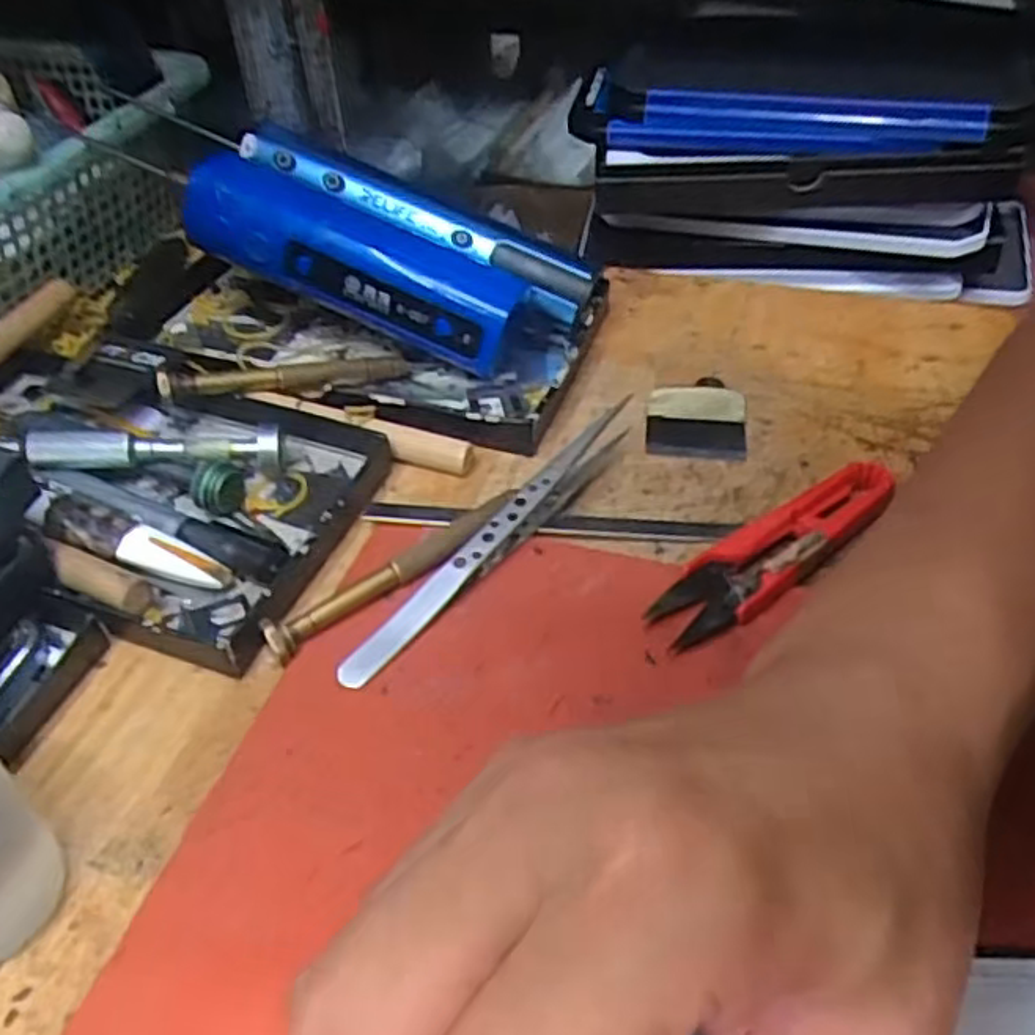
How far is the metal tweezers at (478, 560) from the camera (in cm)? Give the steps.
Opposite edges: (338, 684), (629, 400)
Real span across the view ≈ 12.6 cm
Span in pixels = √((629 - 338)² + (684 - 400)²) = 407 px
Focal length ≈ 900 px
Depth = focal length × real span / span in pixels = 900 × 12.6 / 407 = 27.9 cm
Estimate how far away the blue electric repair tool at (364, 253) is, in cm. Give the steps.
Opposite edges: (193, 168), (571, 336)
Real span across the view ≈ 16.1 cm
Span in pixels = √((571 - 193)² + (336 - 168)²) = 414 px
Depth = focal length × real span / span in pixels = 900 × 16.1 / 414 = 35.0 cm
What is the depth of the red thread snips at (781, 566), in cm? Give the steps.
Opposite edges: (651, 625), (875, 462)
Real span across the view ≈ 8.4 cm
Span in pixels = √((875 - 651)² + (625 - 462)²) = 277 px
Depth = focal length × real span / span in pixels = 900 × 8.4 / 277 = 27.3 cm
